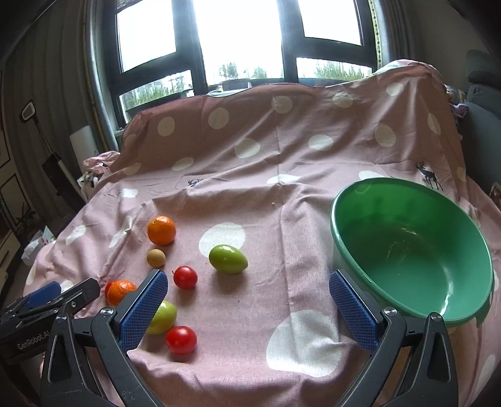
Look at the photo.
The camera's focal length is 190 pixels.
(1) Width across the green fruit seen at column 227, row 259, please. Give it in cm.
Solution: 4.1 cm.
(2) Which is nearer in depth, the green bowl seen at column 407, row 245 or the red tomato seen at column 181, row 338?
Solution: The red tomato.
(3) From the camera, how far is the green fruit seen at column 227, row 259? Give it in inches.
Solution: 8.3 in.
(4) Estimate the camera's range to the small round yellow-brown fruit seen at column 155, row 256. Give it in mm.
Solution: 237 mm.
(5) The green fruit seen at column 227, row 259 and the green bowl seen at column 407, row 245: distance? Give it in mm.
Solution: 245 mm.
